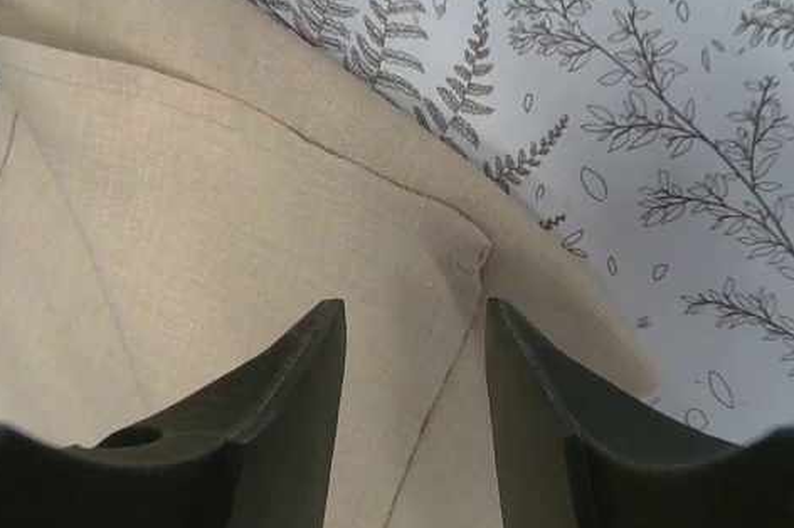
the fabric @ (x=177, y=187) forward offset from the jaw tips along the gripper's axis:
73 mm
left or right from the jaws to the fabric @ (x=177, y=187):
left
